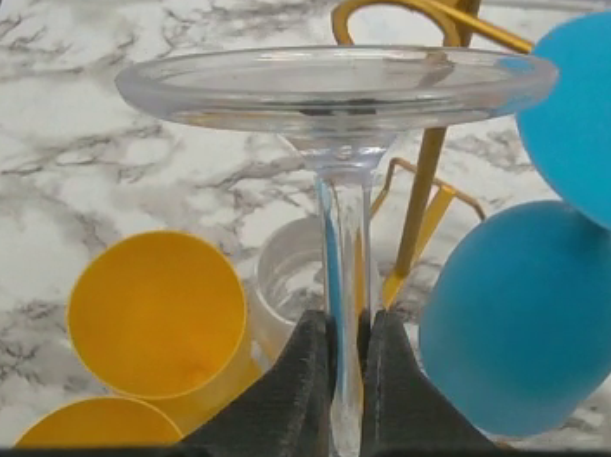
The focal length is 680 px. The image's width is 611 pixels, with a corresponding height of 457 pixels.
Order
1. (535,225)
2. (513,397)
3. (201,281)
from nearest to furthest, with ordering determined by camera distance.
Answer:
(535,225), (513,397), (201,281)

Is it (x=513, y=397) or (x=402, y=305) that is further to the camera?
(x=402, y=305)

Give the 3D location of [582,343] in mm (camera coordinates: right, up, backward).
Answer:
(96, -40, -224)

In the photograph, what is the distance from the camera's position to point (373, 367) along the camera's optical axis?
0.107 meters

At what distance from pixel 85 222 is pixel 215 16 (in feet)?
0.756

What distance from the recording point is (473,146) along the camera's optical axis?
0.563 meters

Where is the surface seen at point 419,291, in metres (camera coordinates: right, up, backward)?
(0.086, -0.047, -0.502)

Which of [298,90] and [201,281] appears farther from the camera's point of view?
[201,281]

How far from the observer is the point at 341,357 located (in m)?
0.124

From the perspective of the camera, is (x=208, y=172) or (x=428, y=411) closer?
(x=428, y=411)

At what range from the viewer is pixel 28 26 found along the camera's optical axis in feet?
2.086

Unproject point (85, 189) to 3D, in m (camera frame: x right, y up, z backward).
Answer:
(-0.170, 0.030, -0.553)

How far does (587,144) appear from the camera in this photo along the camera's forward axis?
0.158 meters

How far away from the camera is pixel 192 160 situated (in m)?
0.563

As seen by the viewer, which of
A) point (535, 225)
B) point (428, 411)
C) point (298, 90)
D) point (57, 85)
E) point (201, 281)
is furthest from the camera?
point (57, 85)

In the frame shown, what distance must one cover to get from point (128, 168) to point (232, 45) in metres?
0.150

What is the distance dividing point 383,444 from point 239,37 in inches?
23.07

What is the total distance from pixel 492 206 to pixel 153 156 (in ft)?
0.907

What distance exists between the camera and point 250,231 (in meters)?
0.531

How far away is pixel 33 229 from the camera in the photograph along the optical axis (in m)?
0.538

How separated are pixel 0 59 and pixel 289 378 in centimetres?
59.9

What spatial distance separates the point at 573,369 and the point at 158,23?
0.519 meters

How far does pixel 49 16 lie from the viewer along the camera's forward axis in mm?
641
